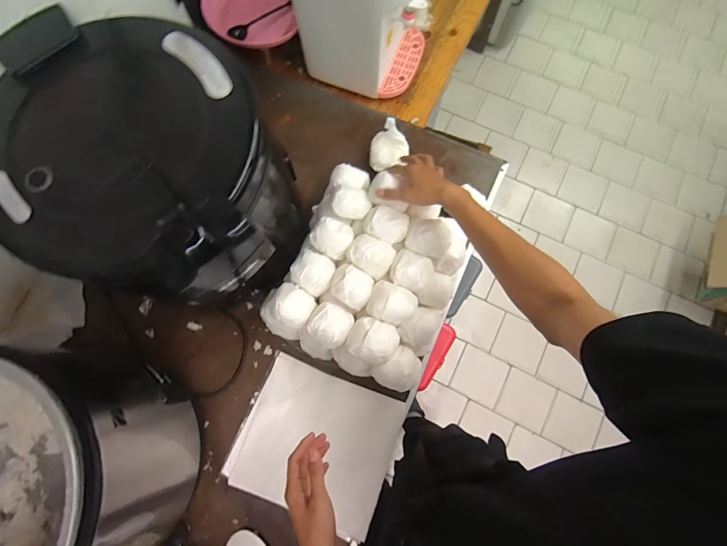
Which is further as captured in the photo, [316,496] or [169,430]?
[169,430]

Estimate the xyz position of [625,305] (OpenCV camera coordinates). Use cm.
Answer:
(120.0, 15.0, 160.8)

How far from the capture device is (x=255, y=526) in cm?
66.5

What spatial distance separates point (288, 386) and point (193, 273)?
1.318 ft

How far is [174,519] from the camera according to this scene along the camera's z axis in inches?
25.59

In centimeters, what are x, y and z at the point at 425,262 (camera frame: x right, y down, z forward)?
(11.4, -1.9, 64.9)

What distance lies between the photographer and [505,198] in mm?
1665

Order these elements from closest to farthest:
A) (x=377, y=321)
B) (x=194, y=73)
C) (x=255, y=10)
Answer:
(x=194, y=73)
(x=377, y=321)
(x=255, y=10)

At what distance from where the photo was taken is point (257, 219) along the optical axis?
0.621 m

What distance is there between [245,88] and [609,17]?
2632 mm

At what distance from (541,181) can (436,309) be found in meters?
1.405

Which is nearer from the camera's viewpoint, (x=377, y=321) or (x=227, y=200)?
(x=227, y=200)

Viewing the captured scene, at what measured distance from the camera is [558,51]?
198.3cm

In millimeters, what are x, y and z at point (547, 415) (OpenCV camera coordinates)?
(765, 594, 1461)

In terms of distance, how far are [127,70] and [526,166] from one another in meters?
1.688

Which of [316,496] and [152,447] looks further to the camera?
[152,447]

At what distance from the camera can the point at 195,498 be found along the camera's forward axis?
663 mm

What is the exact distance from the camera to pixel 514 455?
1484 mm

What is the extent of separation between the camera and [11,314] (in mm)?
757

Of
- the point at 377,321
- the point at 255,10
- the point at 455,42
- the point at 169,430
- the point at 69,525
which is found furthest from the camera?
the point at 455,42

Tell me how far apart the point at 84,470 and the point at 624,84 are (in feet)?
8.607

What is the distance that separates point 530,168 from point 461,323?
2.892ft

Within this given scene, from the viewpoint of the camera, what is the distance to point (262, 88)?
2.872 feet
